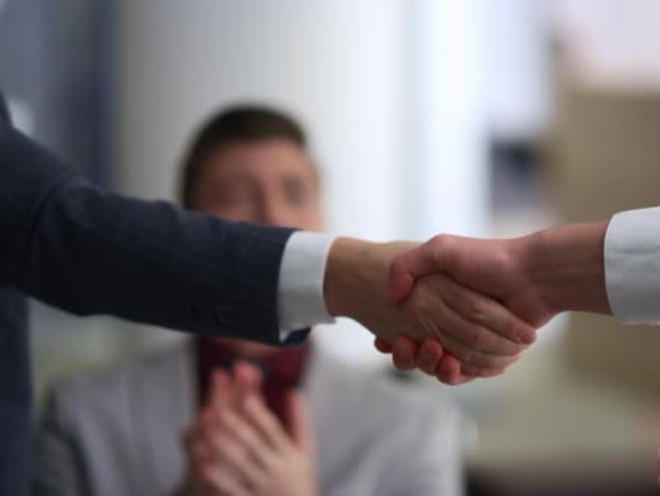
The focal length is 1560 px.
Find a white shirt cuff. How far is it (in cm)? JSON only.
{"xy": [639, 266], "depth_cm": 130.2}
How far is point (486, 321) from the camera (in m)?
1.421
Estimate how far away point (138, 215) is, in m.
1.364
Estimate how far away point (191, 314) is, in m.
1.374
